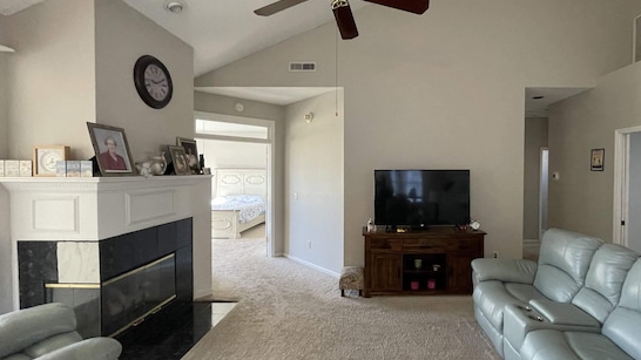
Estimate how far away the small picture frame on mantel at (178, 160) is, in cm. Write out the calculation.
Opposite edges: (174, 145), (184, 175)
Physical size ≈ 32.9 cm
Size in pixels = sqrt((184 - 174)^2 + (175 - 145)^2) = 32 px
Focal length ≈ 330 px
Distance from the camera = focal length * physical size / size in pixels = 330 * 32.9 / 32 = 339.3 cm
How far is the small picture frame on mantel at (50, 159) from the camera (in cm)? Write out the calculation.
Opposite edges: (32, 159), (67, 159)
Physical size ≈ 26.2 cm
Size in pixels = 67 - 32 = 35 px
Distance from the camera = focal length * physical size / size in pixels = 330 * 26.2 / 35 = 247.0 cm
